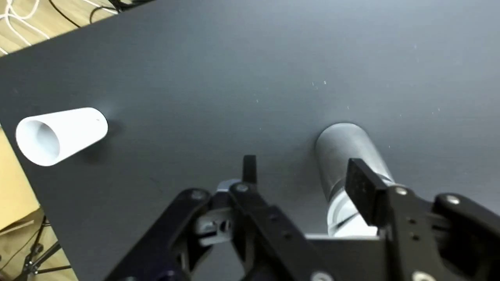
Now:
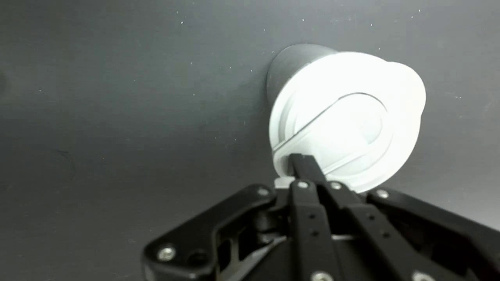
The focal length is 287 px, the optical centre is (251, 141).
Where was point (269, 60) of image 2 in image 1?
[318, 132]
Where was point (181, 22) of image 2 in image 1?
[256, 100]
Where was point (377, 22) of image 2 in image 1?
[403, 113]
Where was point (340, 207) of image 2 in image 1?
on the gripper
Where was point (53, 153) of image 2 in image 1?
[149, 180]
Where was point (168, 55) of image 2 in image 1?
[244, 121]
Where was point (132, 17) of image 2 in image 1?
[221, 94]
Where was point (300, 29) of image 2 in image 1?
[344, 113]
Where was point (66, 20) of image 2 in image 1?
[174, 92]
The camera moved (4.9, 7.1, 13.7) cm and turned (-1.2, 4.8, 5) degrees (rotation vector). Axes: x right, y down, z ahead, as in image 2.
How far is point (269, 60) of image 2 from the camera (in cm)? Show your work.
Same point in image 1: (318, 132)
Lens distortion: small
Corrected for the turn = (318, 132) rotated by (1.2, -4.8, -5) degrees = (292, 121)
Disparity in y = 121 − 60 = 61 px
Pixels from centre = 121 − 141 = -20 px
Depth = (focal length × move down − pixels from centre × move ahead) ÷ disparity = (287 × 7.1 − (-20) × 13.7) ÷ 61 = (2037.7 − (-274)) ÷ 61 = 2311.7 ÷ 61 = 37.9 cm
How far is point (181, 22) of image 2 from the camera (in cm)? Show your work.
Same point in image 1: (256, 100)
Lens distortion: small
Corrected for the turn = (256, 100) rotated by (1.2, -4.8, -5) degrees = (228, 95)
Disparity in y = 95 − 22 = 73 px
Pixels from centre = 95 − 141 = -46 px
Depth = (focal length × move down − pixels from centre × move ahead) ÷ disparity = (287 × 7.1 − (-46) × 13.7) ÷ 73 = (2037.7 − (-630.2)) ÷ 73 = 2667.9 ÷ 73 = 36.5 cm
